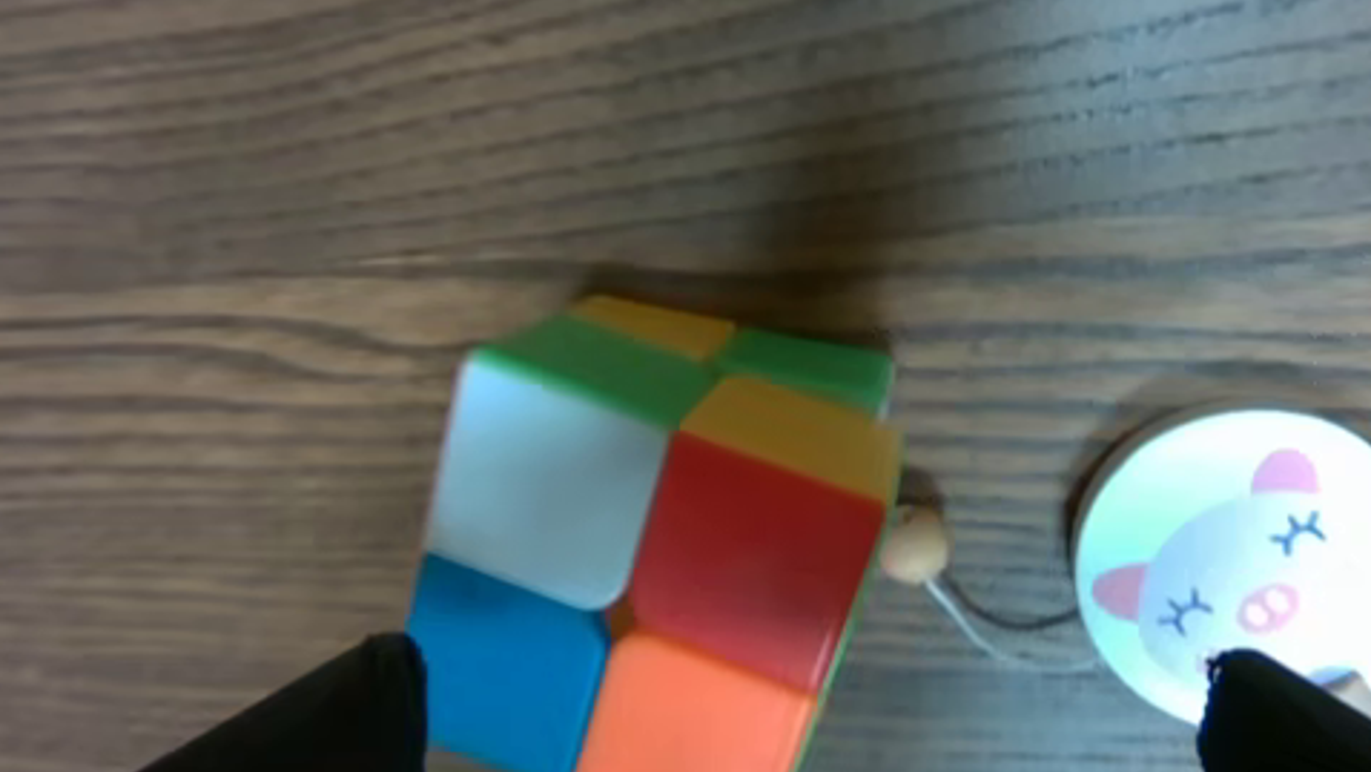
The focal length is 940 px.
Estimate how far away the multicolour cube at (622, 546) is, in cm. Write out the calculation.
Actual span ≈ 4.8 cm
Edge pixels: (436, 489), (850, 616)
Apparent span = √((850 − 436)² + (616 − 489)²) = 433 px
Distance = focal length × actual span ÷ apparent span = 940 × 4.8 ÷ 433 = 10.4 cm
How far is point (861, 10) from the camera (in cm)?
13.4
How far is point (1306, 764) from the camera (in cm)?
7.5
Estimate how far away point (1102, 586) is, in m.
0.140
